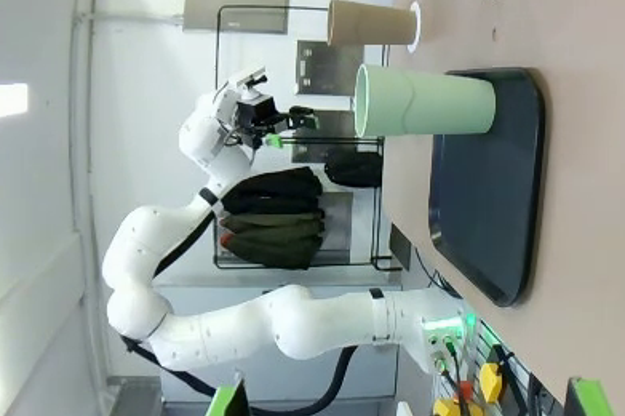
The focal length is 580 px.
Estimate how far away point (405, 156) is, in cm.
110.6
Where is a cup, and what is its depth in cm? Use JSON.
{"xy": [398, 103], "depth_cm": 63.4}
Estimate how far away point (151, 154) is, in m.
4.140
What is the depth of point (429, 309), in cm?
115.2
